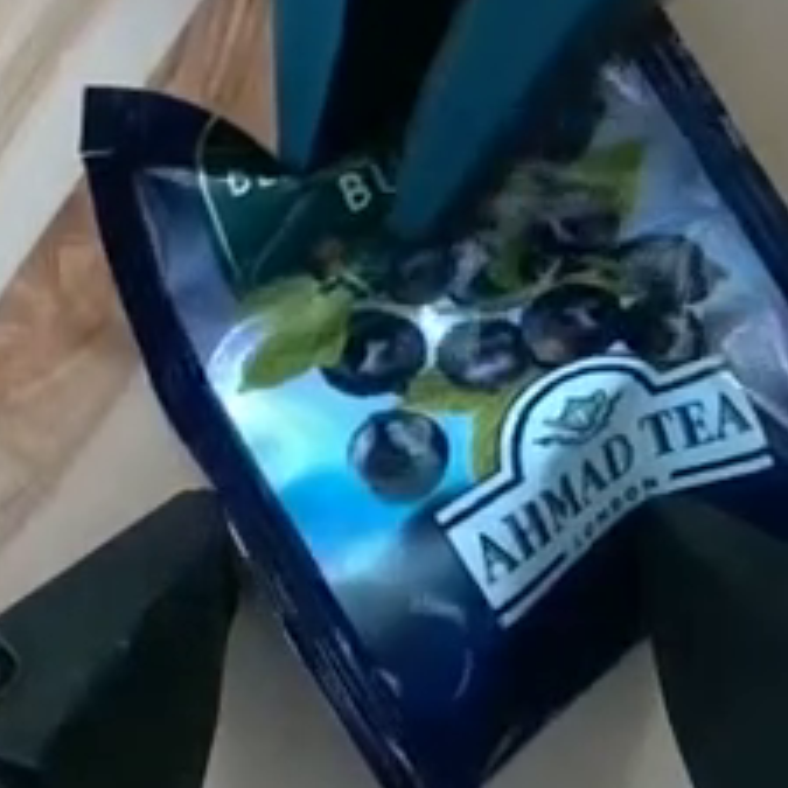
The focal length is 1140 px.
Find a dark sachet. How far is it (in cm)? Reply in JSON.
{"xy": [436, 401], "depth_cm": 10.9}
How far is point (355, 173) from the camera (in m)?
0.114
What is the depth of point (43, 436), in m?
0.110
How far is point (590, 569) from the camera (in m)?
0.108
